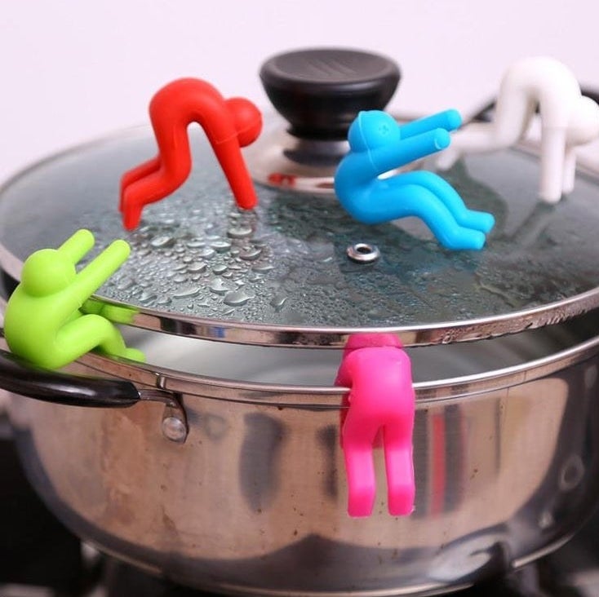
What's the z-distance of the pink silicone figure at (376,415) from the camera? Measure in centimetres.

48.1 cm

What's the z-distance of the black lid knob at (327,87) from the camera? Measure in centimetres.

58.7 cm

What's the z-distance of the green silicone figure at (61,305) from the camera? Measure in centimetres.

49.9 cm

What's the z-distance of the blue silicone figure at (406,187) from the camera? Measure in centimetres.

55.1 cm

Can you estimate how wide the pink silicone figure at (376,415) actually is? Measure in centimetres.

2.2 cm

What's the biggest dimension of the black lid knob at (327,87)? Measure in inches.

2.0 in

